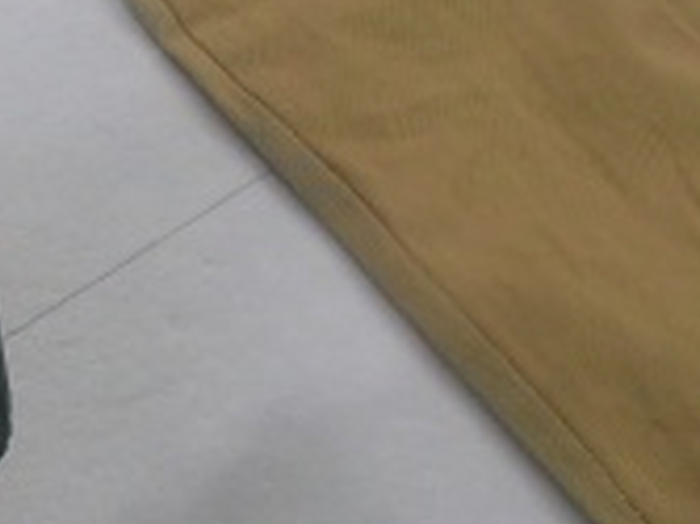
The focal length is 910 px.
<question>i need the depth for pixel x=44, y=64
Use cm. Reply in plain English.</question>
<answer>Roughly 17.5 cm.</answer>
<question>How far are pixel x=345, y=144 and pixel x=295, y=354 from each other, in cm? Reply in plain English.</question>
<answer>About 4.2 cm, straight-line.</answer>
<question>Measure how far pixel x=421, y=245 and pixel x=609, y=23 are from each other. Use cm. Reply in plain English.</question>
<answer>About 6.5 cm, straight-line.</answer>
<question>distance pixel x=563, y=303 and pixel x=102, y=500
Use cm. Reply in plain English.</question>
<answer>Close to 8.1 cm.</answer>
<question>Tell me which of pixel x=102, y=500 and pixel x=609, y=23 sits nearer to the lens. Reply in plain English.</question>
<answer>pixel x=102, y=500</answer>
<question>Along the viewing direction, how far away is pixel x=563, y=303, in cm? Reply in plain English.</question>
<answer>Close to 15.4 cm.</answer>
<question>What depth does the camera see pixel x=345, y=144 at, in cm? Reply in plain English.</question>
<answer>Somewhere near 16.7 cm.</answer>
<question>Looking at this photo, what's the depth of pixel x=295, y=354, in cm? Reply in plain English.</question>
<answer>Close to 14.8 cm.</answer>
